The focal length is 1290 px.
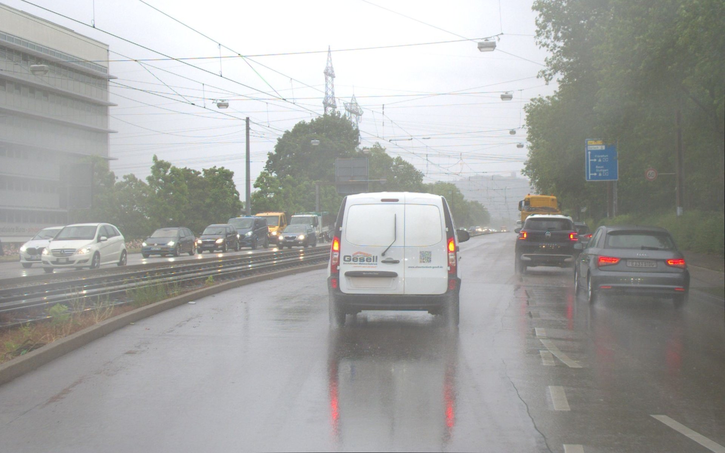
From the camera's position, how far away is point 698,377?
68.9 feet

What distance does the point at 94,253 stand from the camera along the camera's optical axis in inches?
1669

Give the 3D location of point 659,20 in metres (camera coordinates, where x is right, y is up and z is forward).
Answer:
(13.37, 8.93, 57.76)

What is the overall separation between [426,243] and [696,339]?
273 inches

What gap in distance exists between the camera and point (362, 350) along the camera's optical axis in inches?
638

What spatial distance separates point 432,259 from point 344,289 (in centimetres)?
117

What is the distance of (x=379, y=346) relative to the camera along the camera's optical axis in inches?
646

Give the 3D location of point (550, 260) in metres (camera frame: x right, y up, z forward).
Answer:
(4.95, -0.99, 33.67)

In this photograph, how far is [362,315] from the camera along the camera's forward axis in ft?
53.5

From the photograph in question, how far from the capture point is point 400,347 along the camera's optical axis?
16.4 metres

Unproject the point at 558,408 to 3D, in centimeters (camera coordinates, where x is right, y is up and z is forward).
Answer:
(159, -149, 1039)

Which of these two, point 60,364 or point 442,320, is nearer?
point 60,364

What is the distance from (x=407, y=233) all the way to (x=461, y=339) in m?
1.51

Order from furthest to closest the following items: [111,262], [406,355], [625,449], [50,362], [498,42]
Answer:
[498,42] > [111,262] > [406,355] > [50,362] > [625,449]

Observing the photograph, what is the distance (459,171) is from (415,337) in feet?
7.00

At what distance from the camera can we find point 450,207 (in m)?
16.4

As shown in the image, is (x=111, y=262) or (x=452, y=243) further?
(x=111, y=262)

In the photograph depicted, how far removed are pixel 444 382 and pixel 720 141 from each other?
4781 centimetres

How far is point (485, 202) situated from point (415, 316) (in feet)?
5.46

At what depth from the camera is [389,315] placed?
1632cm

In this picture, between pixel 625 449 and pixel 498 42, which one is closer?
pixel 625 449

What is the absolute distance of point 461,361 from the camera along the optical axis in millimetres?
16263

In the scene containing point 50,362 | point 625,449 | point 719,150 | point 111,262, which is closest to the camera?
point 625,449
